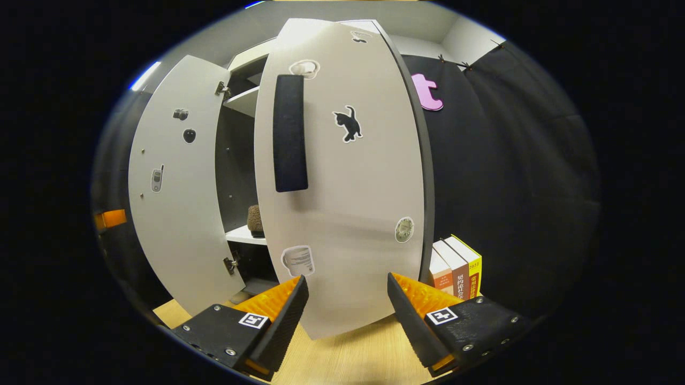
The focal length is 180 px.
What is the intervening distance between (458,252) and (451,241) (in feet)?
0.259

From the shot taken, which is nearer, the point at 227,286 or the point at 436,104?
the point at 227,286

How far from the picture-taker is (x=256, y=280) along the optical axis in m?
0.447

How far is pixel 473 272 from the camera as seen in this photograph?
0.871 feet

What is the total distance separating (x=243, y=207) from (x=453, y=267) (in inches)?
24.11

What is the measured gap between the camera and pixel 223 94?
33.5cm

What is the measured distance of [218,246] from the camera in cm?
34.4

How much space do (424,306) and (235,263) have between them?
1.618 ft

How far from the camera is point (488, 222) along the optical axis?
0.627 metres

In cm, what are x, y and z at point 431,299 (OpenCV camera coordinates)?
(6.1, 8.1, 8.7)

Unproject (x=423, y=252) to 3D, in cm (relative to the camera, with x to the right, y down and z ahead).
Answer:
(16.0, 12.6, 30.1)

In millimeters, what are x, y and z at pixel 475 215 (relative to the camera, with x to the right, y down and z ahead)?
(652, 103, 654)

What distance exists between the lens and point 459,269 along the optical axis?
0.877ft

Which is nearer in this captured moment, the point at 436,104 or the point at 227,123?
the point at 227,123

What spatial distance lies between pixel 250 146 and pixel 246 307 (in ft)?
1.976

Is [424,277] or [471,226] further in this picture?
[471,226]

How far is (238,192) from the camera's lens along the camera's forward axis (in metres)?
0.472

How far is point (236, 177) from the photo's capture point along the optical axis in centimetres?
46.2

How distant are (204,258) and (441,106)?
45.47 inches

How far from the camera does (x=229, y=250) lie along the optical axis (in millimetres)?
384

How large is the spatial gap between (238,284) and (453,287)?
577mm

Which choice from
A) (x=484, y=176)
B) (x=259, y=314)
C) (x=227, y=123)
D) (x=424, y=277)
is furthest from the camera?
(x=484, y=176)

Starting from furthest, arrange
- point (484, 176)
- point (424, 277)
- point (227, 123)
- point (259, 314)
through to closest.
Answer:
1. point (484, 176)
2. point (227, 123)
3. point (424, 277)
4. point (259, 314)
